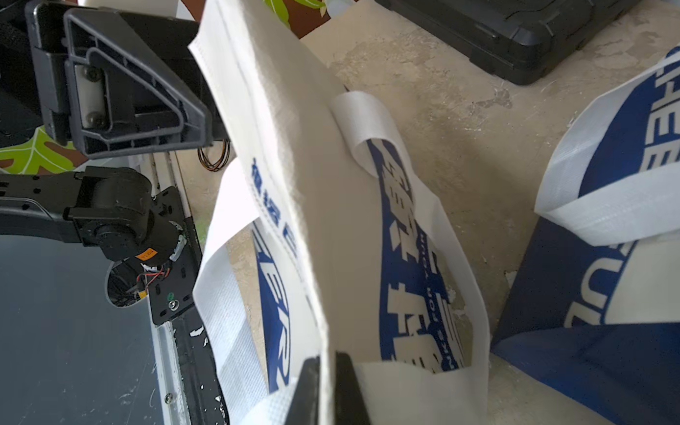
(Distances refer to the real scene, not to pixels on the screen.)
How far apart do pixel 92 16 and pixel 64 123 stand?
0.181 ft

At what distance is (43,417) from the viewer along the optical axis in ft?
1.366

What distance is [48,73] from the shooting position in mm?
145

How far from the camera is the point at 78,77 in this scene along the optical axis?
14.1 centimetres

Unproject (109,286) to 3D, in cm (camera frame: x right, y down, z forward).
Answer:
(-33.4, 9.9, 46.5)

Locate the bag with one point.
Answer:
[312,180]

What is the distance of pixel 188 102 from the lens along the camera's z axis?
5.16 inches

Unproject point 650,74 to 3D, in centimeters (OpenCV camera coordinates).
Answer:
(19.5, -8.2, 21.5)

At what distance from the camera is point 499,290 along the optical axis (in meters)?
0.350

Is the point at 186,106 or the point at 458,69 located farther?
the point at 458,69

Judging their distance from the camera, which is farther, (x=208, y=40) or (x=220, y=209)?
(x=220, y=209)

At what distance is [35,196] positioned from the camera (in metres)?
0.324

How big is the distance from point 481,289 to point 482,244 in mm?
46

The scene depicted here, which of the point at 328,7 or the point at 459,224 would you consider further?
the point at 328,7

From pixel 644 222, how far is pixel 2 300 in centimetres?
79.6

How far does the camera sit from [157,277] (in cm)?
44.9

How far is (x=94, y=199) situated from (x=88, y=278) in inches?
8.25

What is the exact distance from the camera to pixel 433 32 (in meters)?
0.507
